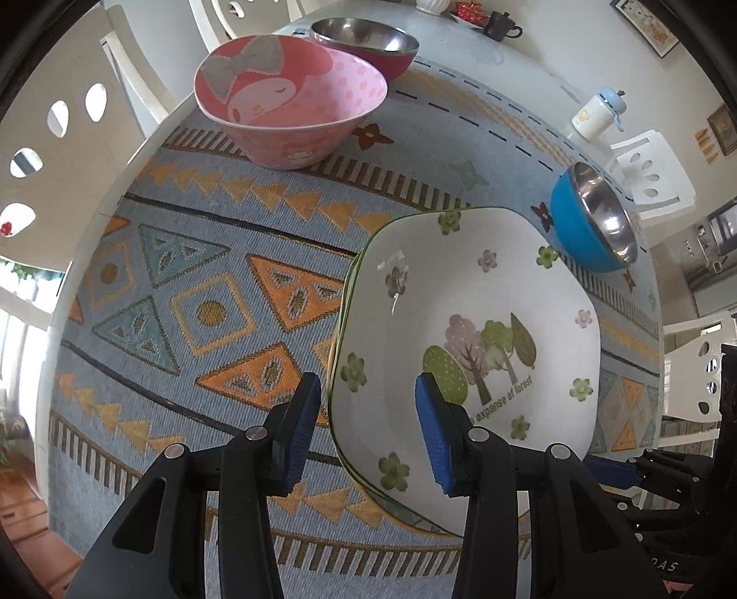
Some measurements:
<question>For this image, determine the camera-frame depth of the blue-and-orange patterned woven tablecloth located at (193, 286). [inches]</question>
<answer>6.1 inches.</answer>
